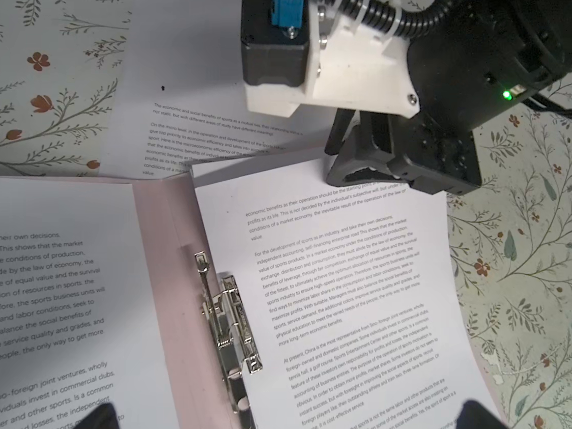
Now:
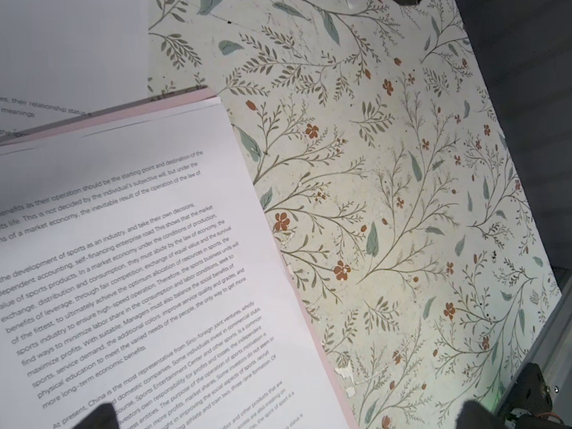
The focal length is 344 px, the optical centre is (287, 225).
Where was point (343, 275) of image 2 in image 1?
[483, 271]
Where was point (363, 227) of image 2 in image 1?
[500, 235]
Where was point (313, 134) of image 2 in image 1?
hidden
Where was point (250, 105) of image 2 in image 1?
hidden
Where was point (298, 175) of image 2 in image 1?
hidden
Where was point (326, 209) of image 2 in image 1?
[464, 216]
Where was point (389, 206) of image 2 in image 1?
[524, 219]
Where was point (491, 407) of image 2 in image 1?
out of view
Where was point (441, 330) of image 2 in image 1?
out of view
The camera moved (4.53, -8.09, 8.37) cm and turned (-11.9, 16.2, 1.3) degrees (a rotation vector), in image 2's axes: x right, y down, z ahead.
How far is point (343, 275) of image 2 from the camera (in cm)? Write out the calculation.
Same point in image 1: (483, 271)
Lens distortion: small
Without the rotation = (483, 271) rotated by (11.9, -16.2, -1.3) degrees = (369, 195)
Shift in y = 195 - 275 = -80 px
Pixels from centre = 195 - 225 = -30 px
Depth = (focal length * move down - pixels from centre * move ahead) / shift = (344 * (-8.09) - (-30) * 8.37) / (-80) = (-2782.96 - (-251.1)) / (-80) = -2531.86 / (-80) = 31.6 cm
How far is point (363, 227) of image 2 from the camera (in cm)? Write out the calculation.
Same point in image 1: (500, 235)
Lens distortion: small
Without the rotation = (500, 235) rotated by (11.9, -16.2, -1.3) degrees = (384, 162)
Shift in y = 162 - 227 = -65 px
Pixels from centre = 162 - 225 = -63 px
Depth = (focal length * move down - pixels from centre * move ahead) / shift = (344 * (-8.09) - (-63) * 8.37) / (-65) = (-2782.96 - (-527.31)) / (-65) = -2255.65 / (-65) = 34.7 cm
